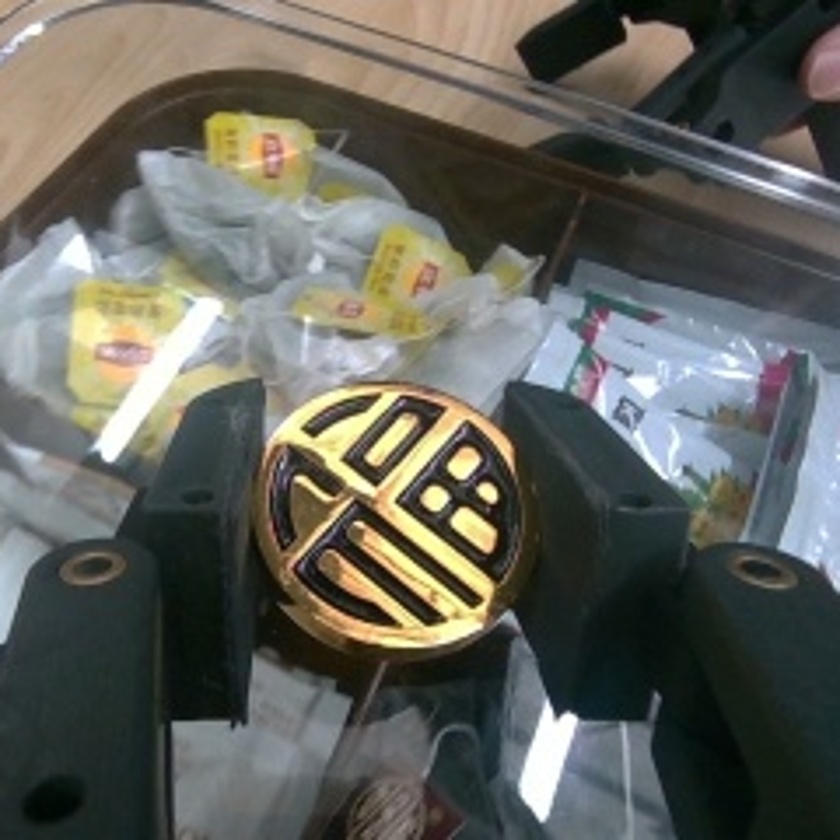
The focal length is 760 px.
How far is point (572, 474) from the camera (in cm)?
8.2
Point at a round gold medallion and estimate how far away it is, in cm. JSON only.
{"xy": [390, 498], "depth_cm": 9.3}
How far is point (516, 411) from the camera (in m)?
0.10
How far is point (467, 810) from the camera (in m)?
0.14
